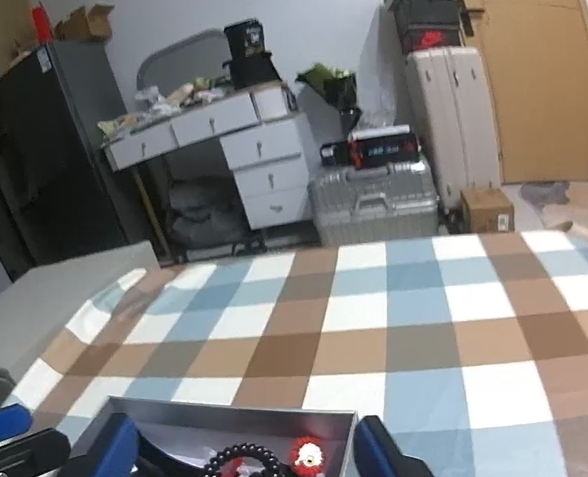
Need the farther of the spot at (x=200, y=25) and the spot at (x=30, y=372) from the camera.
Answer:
The spot at (x=200, y=25)
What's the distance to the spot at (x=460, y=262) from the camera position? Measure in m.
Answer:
About 0.43m
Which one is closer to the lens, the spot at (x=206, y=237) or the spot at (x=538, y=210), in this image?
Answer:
The spot at (x=538, y=210)
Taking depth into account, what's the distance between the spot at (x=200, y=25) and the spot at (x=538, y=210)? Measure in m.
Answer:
About 1.94m
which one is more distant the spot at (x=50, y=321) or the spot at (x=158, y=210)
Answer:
The spot at (x=158, y=210)
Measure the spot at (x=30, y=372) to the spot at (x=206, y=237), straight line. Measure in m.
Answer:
About 1.58m
